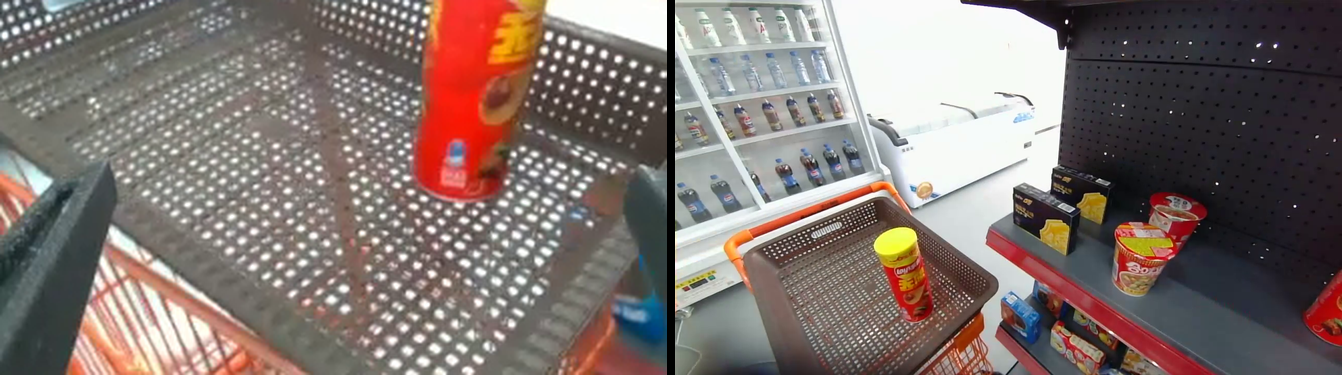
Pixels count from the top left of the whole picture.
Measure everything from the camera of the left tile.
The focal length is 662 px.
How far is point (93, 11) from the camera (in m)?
0.59
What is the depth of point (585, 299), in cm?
29.0
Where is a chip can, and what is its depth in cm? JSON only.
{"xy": [491, 35], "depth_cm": 35.4}
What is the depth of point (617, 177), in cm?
46.0
